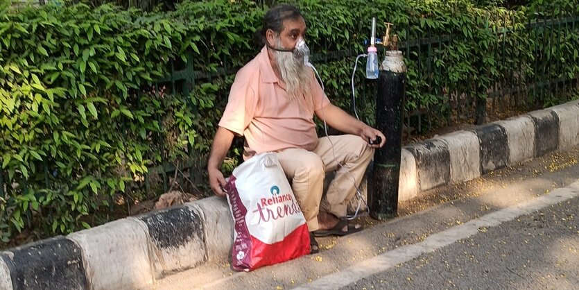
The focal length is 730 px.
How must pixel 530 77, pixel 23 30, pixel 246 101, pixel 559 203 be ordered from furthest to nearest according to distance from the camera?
pixel 530 77 > pixel 559 203 > pixel 246 101 > pixel 23 30

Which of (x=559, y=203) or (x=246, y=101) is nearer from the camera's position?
(x=246, y=101)

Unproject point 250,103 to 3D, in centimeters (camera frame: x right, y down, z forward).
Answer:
(-22, -23, 412)

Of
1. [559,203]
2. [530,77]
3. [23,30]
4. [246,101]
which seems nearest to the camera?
[23,30]

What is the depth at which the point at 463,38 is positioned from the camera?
5.78m

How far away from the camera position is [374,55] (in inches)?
180

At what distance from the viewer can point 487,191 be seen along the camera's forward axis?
17.0 feet

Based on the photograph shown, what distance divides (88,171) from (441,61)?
9.54 feet

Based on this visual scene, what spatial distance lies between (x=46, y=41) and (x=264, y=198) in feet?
4.43

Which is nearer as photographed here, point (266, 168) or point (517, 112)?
point (266, 168)

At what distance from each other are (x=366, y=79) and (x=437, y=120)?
3.26 feet

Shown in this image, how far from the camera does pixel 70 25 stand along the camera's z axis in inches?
144

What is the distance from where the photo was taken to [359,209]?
4.77 metres

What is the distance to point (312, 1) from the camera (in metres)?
5.03

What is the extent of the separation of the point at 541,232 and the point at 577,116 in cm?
235

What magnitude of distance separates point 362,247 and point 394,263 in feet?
0.97

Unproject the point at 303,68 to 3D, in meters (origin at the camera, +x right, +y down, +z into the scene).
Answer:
(0.08, -0.45, 4.27)

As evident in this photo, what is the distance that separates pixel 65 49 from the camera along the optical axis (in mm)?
3646

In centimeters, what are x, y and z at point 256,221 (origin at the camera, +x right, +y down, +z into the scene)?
(-17, 40, 380)

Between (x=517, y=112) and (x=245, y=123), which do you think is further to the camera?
(x=517, y=112)

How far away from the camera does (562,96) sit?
273 inches

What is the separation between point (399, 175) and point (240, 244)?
4.65 ft

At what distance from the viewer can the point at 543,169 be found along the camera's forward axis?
18.6 feet
